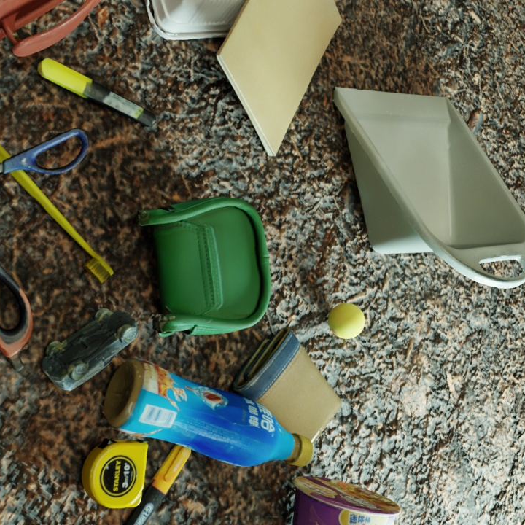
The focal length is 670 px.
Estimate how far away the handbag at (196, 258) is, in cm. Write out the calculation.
Edges: (205, 198), (205, 335)
True size ≈ 13.0 cm
Apparent size = 335 − 198 = 137 px
Depth = focal length × true size / apparent size = 670 × 13.0 / 137 = 63.6 cm
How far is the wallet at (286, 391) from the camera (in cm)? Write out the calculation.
Edges: (253, 352), (334, 415)
True size ≈ 10.8 cm
Apparent size = √((334 − 253)² + (415 − 352)²) = 103 px
Depth = focal length × true size / apparent size = 670 × 10.8 / 103 = 70.3 cm
